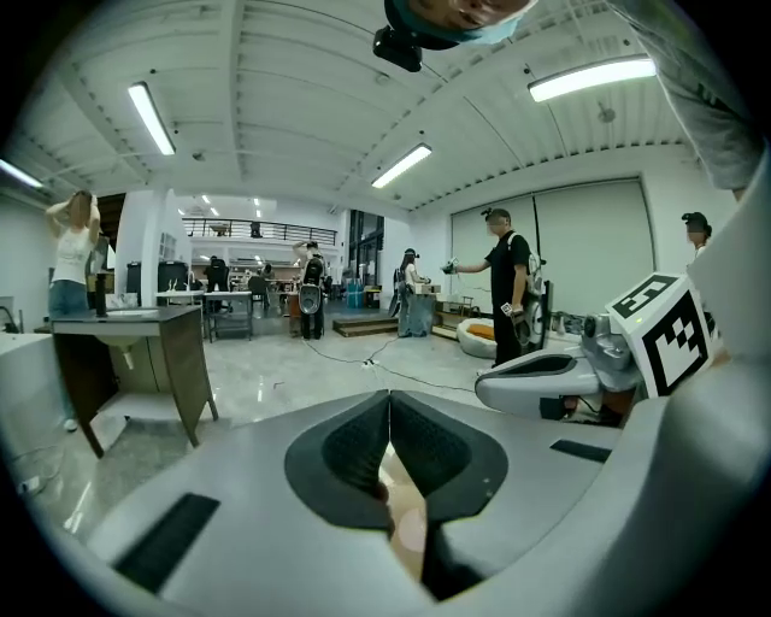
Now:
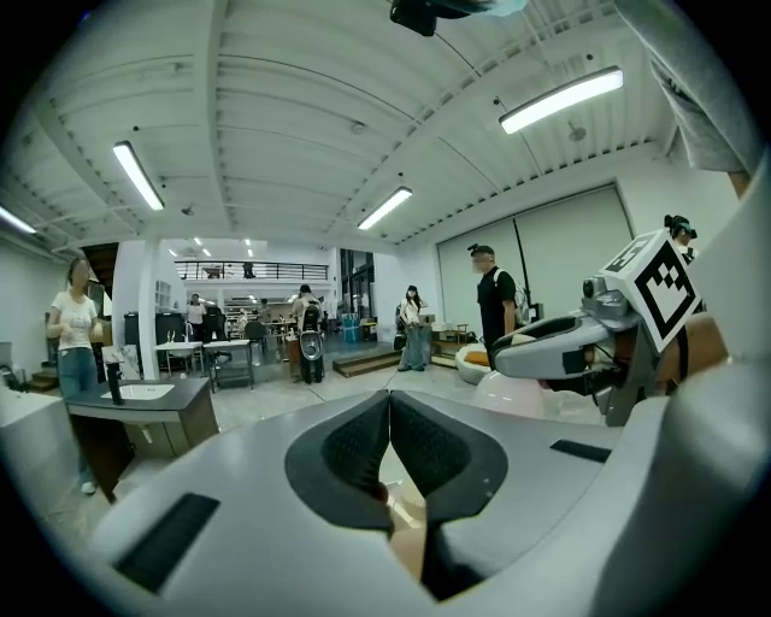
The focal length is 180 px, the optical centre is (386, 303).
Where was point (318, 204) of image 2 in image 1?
[332, 157]
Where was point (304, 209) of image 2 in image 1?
[317, 162]
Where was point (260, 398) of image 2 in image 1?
[257, 349]
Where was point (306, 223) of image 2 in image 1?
[318, 178]
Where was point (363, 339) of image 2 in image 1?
[365, 305]
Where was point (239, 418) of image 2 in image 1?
[233, 367]
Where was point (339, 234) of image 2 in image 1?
[351, 193]
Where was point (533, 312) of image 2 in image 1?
[543, 288]
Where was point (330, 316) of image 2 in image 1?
[335, 282]
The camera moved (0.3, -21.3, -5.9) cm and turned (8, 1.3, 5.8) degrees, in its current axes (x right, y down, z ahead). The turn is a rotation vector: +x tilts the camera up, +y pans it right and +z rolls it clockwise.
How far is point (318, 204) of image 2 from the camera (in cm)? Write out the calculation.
In image 1: (332, 157)
Lens distortion: too large to triangulate
Depth ≈ 266.4 cm
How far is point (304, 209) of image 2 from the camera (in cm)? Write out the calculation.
In image 1: (317, 162)
Lens distortion: too large to triangulate
Depth ≈ 272.9 cm
